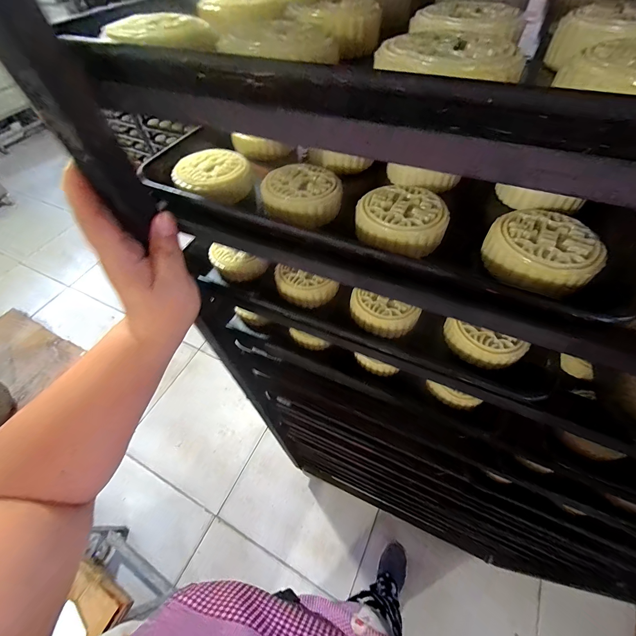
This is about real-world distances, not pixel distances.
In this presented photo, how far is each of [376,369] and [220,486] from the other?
128.4 centimetres

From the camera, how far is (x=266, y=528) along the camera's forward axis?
122.5 cm

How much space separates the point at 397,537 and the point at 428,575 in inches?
6.06

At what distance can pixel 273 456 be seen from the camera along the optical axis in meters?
1.36

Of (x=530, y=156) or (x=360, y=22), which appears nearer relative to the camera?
(x=530, y=156)

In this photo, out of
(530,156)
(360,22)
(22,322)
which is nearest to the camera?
(530,156)

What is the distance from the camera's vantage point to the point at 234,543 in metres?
1.21

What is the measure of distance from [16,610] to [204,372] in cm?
145.0

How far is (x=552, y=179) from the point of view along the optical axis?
11.5cm

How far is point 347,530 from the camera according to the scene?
120.6 centimetres

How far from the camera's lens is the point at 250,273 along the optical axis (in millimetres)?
345

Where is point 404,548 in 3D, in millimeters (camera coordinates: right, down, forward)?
(331, 880, 1130)

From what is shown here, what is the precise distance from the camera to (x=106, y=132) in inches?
7.38

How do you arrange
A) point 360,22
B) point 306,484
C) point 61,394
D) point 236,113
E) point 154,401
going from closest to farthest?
point 236,113 → point 360,22 → point 61,394 → point 306,484 → point 154,401

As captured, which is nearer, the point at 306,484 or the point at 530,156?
the point at 530,156

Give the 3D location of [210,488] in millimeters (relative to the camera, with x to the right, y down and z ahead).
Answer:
(-481, 761, 1320)

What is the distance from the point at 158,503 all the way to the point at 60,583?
122.5 centimetres

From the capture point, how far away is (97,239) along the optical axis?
213 millimetres

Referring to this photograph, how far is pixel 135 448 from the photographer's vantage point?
1.41 meters

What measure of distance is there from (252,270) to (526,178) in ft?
0.91

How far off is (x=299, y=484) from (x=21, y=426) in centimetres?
120.8

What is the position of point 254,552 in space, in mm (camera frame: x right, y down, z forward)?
(-256, 940, 1185)

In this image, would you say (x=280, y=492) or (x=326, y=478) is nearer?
(x=326, y=478)
